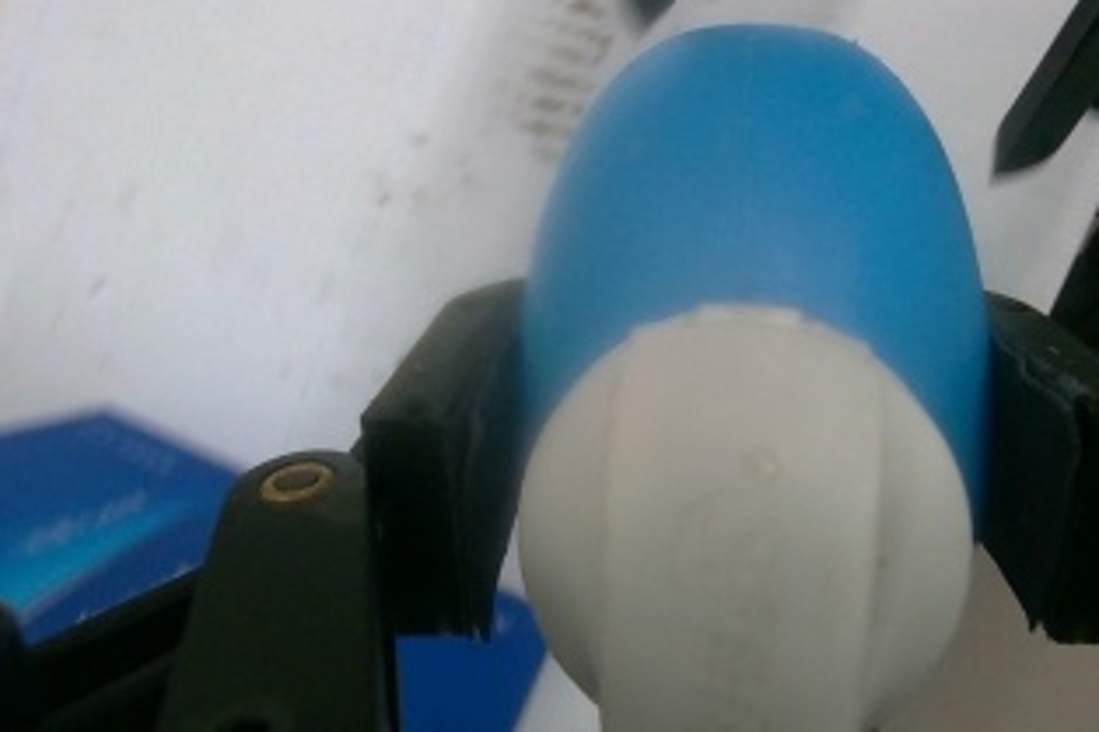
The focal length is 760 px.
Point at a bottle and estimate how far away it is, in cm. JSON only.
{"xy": [754, 225], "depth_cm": 7.6}
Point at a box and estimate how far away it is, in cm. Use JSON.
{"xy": [54, 523], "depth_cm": 27.3}
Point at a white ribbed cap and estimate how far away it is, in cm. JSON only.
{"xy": [743, 523], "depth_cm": 6.0}
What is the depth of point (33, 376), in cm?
36.8
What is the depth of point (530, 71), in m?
0.34
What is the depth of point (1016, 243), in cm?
33.1
